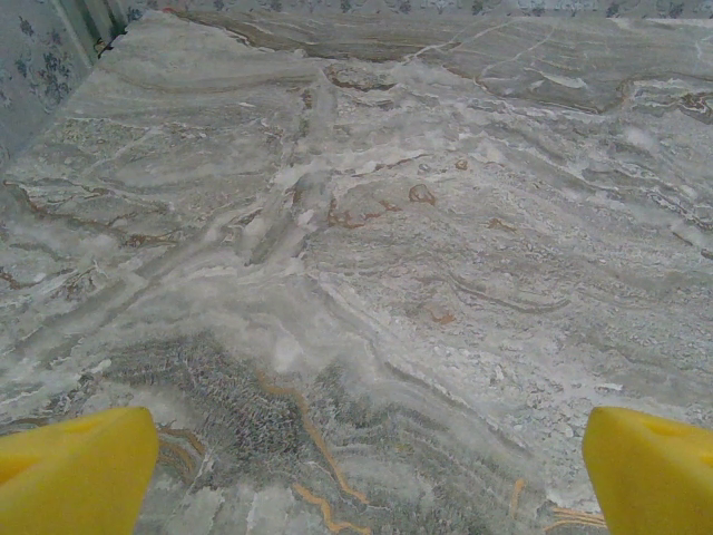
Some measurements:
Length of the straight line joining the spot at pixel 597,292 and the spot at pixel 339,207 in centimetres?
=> Looks like 12.7 cm.
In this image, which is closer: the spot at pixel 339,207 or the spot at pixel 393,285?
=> Should be the spot at pixel 393,285.
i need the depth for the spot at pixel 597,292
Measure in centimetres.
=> About 19.0 cm from the camera.
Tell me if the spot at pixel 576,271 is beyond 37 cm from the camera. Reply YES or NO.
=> NO
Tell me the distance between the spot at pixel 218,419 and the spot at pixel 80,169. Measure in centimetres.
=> The distance is about 17.9 cm.
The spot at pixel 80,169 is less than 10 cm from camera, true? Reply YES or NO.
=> NO
